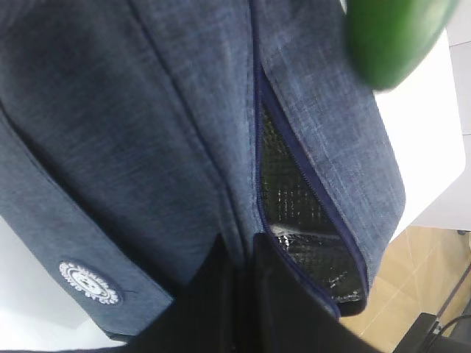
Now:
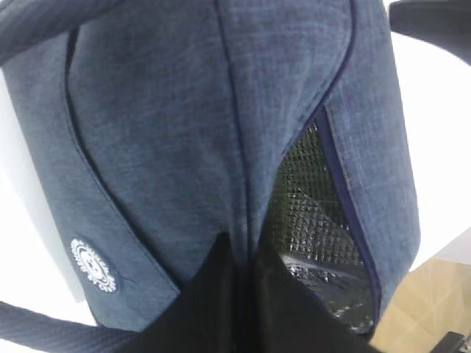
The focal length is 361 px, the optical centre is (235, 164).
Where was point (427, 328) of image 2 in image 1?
[409, 293]
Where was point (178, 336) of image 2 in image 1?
on the gripper
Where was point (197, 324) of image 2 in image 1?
on the gripper
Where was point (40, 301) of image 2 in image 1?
out of view
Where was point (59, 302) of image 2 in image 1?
out of view
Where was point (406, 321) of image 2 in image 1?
[388, 289]
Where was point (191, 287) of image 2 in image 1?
on the gripper
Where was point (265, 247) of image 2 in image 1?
on the gripper
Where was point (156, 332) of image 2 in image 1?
on the gripper
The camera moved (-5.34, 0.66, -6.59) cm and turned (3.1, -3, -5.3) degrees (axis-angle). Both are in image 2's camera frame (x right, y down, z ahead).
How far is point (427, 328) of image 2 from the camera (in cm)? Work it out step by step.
In image 1: (409, 293)
Lens distortion: small
Corrected for the turn = (409, 293) rotated by (-3.1, 3, 5.3) degrees = (423, 337)
Shift in y = 337 − 328 = 9 px, too small to triangulate
Estimated depth ≈ 169.3 cm
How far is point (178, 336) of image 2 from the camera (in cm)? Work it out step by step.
In image 1: it moves with the camera, so can't triangulate
Estimated depth ≈ 6.5 cm
